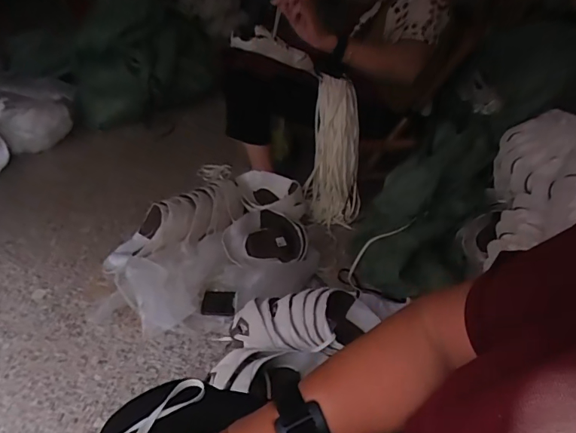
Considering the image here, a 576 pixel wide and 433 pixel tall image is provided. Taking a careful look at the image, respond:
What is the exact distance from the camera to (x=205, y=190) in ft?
4.227

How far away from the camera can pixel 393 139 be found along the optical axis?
1230 mm

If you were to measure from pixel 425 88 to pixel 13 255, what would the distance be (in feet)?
3.849

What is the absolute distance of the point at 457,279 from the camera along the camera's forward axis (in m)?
1.071

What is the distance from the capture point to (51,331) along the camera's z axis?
1.047 metres

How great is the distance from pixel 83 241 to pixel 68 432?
571 millimetres

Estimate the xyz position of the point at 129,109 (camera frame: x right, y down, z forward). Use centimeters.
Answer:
(-64.6, -43.8, 186.9)

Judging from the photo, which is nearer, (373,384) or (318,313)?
(373,384)

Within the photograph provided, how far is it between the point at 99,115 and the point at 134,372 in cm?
125.6

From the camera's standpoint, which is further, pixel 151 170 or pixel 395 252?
pixel 151 170

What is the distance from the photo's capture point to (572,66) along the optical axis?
3.938 ft

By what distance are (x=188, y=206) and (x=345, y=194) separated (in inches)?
17.82

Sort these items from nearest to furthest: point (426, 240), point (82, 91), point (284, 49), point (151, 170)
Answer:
point (426, 240) → point (284, 49) → point (151, 170) → point (82, 91)

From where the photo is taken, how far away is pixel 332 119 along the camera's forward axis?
1.206 meters

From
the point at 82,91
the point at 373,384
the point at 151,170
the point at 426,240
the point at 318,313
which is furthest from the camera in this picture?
the point at 82,91

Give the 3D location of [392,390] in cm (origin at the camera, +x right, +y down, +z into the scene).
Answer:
(8.0, 13.2, 33.0)

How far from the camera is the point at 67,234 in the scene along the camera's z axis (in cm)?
130.9

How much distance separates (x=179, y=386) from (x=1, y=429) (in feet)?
2.029

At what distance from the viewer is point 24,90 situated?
1796 mm

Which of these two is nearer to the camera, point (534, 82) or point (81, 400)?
point (81, 400)

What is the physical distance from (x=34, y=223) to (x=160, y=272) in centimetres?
58.9

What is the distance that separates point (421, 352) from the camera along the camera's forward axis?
0.325 meters

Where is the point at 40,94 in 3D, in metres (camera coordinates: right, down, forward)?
(-0.978, -0.483, 1.833)
